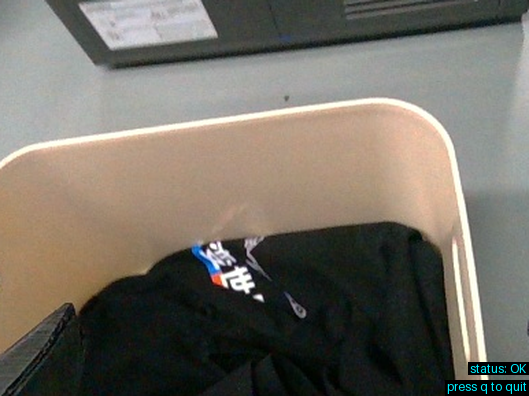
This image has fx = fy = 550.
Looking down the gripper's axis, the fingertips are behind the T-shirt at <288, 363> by 9.4 in.
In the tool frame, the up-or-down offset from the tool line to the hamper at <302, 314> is 10.3 in down.
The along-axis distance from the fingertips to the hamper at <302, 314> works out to 11.1 in.
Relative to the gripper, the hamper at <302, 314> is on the right.
